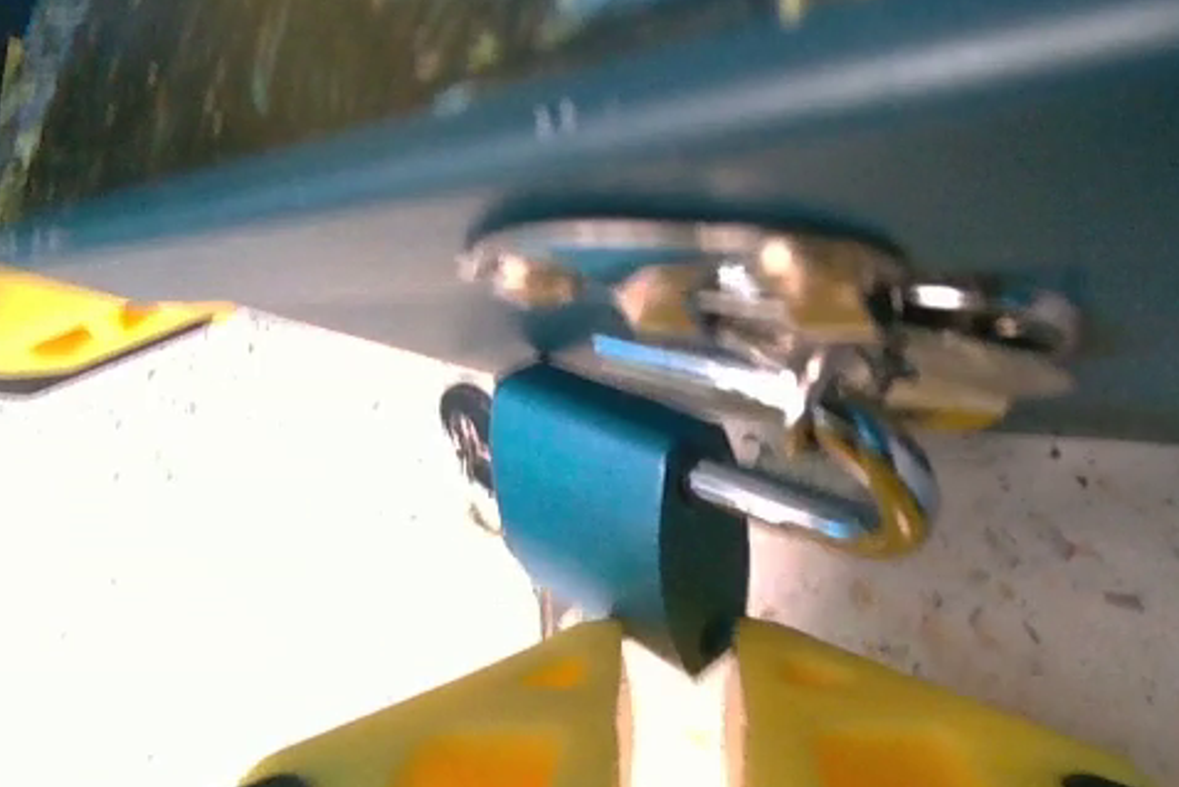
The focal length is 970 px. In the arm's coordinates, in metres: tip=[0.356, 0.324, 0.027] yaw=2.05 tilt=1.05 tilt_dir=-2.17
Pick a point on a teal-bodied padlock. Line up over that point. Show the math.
Teal-bodied padlock: at (603, 489)
Where the gripper would land: (678, 669)
Offset right in the picture ≈ 0.005 m, after correcting for the viewing angle (in raw pixels, the point is left of the landing spot)
Offset up in the picture ≈ 0.014 m
Picture right, in the arm's axes = (cos(yaw), sin(yaw)) = (cos(2.05), sin(2.05)) = (-0.461, 0.887)
Picture up, in the arm's axes = (-sin(yaw), cos(yaw)) = (-0.887, -0.461)
Move = offset right * picture right + offset up * picture up = 0.005 * (-0.461, 0.887) + 0.014 * (-0.887, -0.461) = (-0.015, -0.002) m
Target = tip + move = (0.356, 0.324) + (-0.015, -0.002) = (0.341, 0.322) m
Distance to move = sqrt((-0.015)^2 + (-0.002)^2) = 0.015 m
Lined up already (within 0.02 m)? 0.015 < 0.02, so yes
